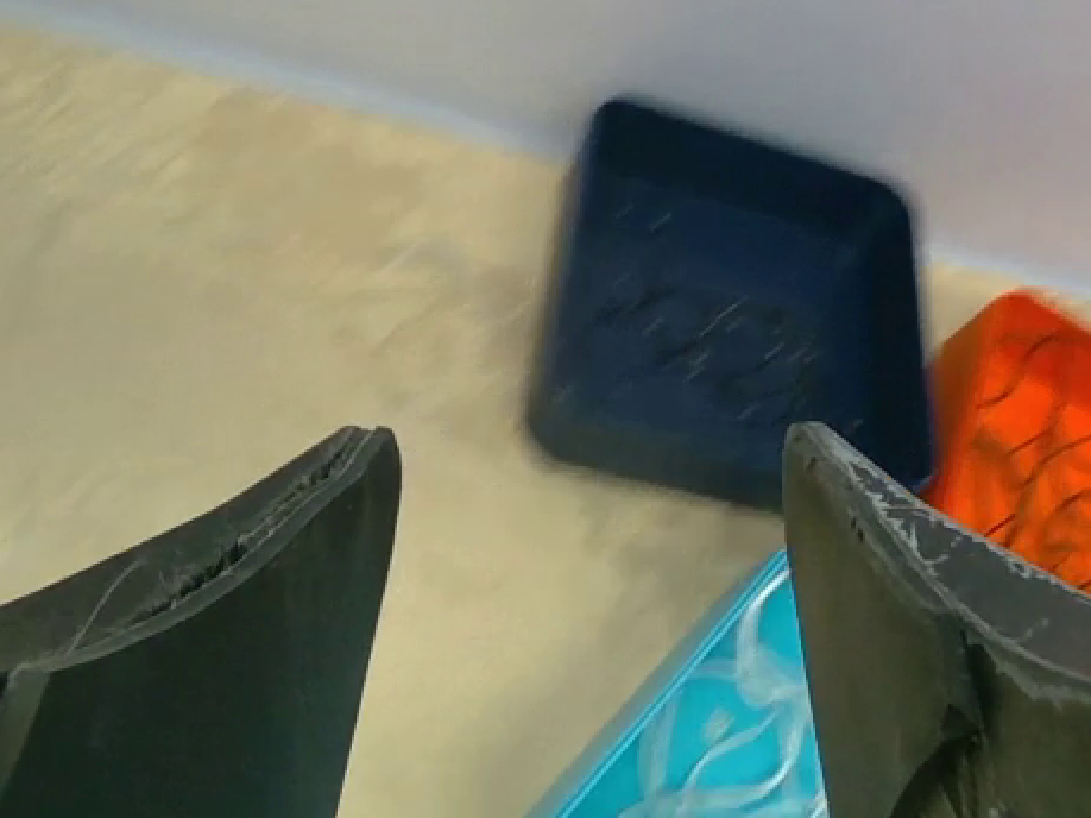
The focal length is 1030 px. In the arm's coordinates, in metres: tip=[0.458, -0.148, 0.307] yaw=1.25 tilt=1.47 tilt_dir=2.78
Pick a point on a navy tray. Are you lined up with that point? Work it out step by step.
Navy tray: at (733, 303)
Going straight down, the gripper lands at: (351, 788)
Offset right in the picture ≈ 0.162 m
Offset up in the picture ≈ 0.246 m
Picture right, in the arm's axes = (cos(yaw), sin(yaw)) = (cos(1.25), sin(1.25)) = (0.315, 0.949)
Picture up, in the arm's axes = (-sin(yaw), cos(yaw)) = (-0.949, 0.315)
Move = offset right · picture right + offset up · picture up = 0.162 · (0.315, 0.949) + 0.246 · (-0.949, 0.315) = (-0.182, 0.231) m
Target = tip + move = (0.458, -0.148) + (-0.182, 0.231) = (0.276, 0.083) m
Distance to move = √((-0.182)² + 0.231²) = 0.294 m
Lined up (within 0.02 m)? 0.294 ≥ 0.02, so no
